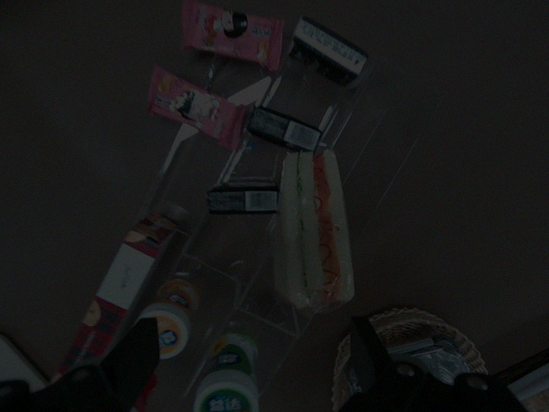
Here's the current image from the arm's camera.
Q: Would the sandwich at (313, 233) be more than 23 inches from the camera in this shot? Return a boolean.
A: false
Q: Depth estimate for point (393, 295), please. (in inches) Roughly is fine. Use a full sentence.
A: The camera depth at point (393, 295) is 20 inches.
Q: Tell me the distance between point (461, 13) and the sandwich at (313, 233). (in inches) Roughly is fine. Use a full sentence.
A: The sandwich at (313, 233) lies at a distance from point (461, 13) of about 16 inches.
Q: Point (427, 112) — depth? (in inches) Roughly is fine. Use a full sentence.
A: Seen from the camera, point (427, 112) lies at a depth of 18 inches.
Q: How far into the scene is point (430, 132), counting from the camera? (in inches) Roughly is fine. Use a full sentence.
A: Relative to the camera, point (430, 132) sits at a depth of 18 inches.
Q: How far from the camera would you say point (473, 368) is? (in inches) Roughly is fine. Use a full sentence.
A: Looking through the camera, point (473, 368) is about 19 inches away.
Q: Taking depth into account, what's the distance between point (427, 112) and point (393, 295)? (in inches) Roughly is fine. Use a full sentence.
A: The 3D distance between point (427, 112) and point (393, 295) comes to 11 inches.
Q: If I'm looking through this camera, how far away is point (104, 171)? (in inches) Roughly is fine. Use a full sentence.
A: The depth of point (104, 171) is 18 inches.
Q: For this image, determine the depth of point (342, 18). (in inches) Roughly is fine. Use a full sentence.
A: Measured from the camera, point (342, 18) is 17 inches away.
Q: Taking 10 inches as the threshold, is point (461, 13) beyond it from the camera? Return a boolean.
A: true
